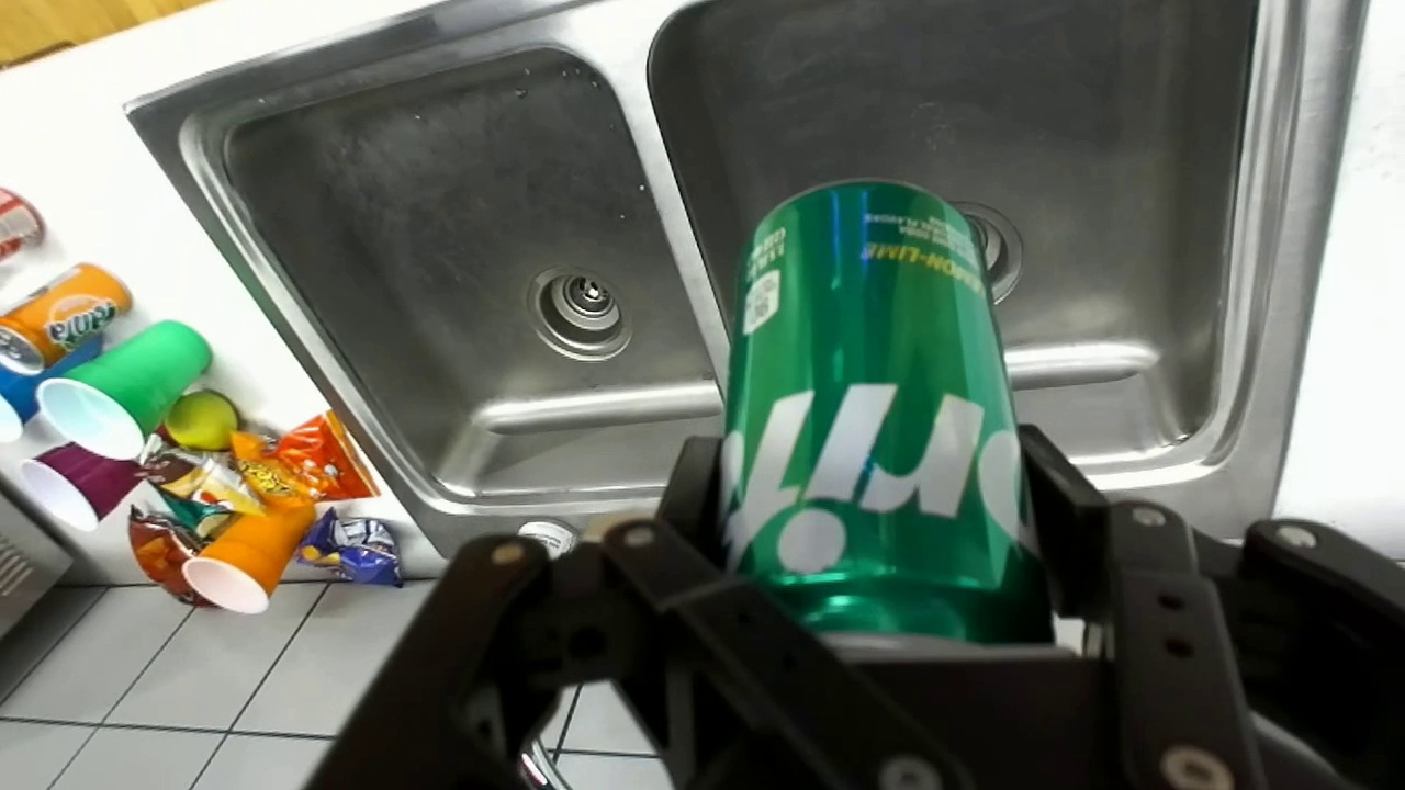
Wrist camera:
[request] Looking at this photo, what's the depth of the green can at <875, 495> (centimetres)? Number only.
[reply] 12
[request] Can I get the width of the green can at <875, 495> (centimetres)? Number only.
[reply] 5
